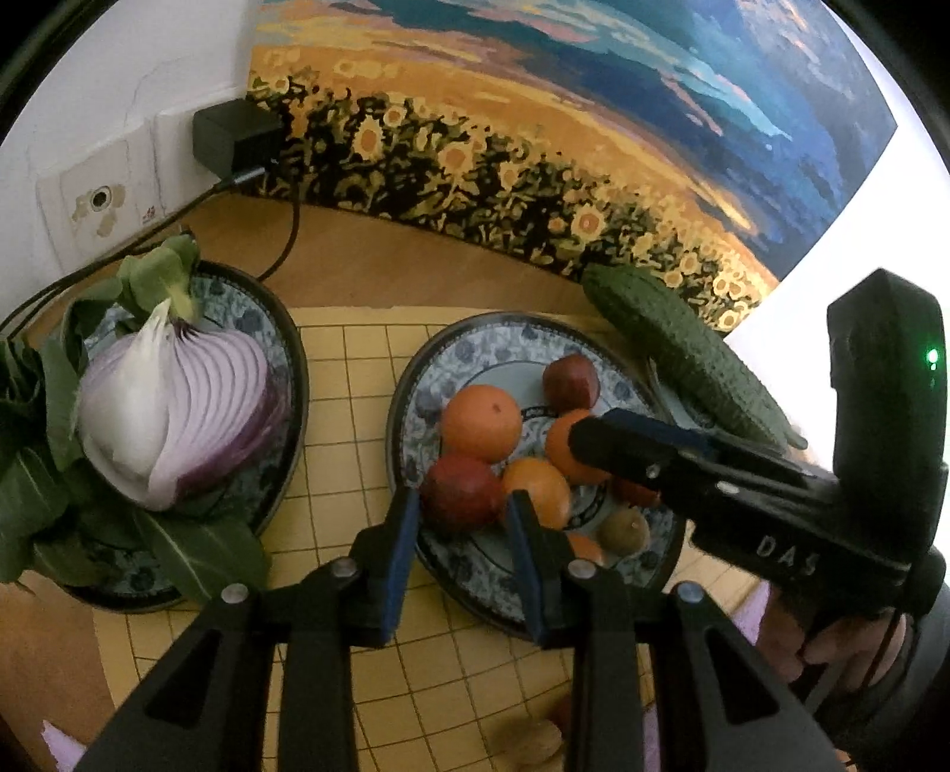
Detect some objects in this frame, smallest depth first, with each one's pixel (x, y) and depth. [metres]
- green leafy vegetable: [202, 559]; 0.087 m
- halved red onion: [225, 405]; 0.094 m
- yellow grid mat: [440, 698]; 0.112 m
- red fruit: [460, 494]; 0.123 m
- orange fruit: [583, 547]; 0.130 m
- orange fruit: [548, 492]; 0.137 m
- orange fruit: [483, 422]; 0.142 m
- blue patterned plate: [228, 297]; 0.154 m
- blue patterned plate: [511, 353]; 0.202 m
- green cucumber: [687, 353]; 0.208 m

